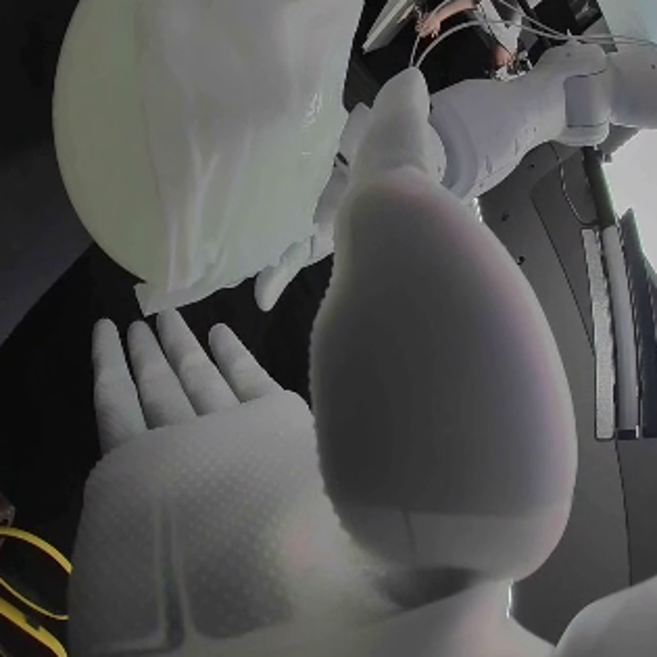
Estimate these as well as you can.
> Please tell me whether the spot at pixel (528, 174) or the spot at pixel (564, 272) is farther from the camera.
The spot at pixel (528, 174)
> Camera distance of the spot at pixel (555, 192)?
1.64 meters
> Need depth of the spot at pixel (543, 265) from the camera.
1.56 meters
> For this image, determine the depth of the spot at pixel (532, 263).
1.64 meters
> What's the depth to the spot at pixel (59, 217)?
0.17 meters
> Where along the depth axis is the spot at pixel (284, 357), counting from the camera?
0.84 meters
> I'm wondering how far the spot at pixel (532, 263) is from the spot at pixel (59, 217).
2.24 meters
> The spot at pixel (284, 357) from the spot at pixel (564, 272), distance?
1.71 meters
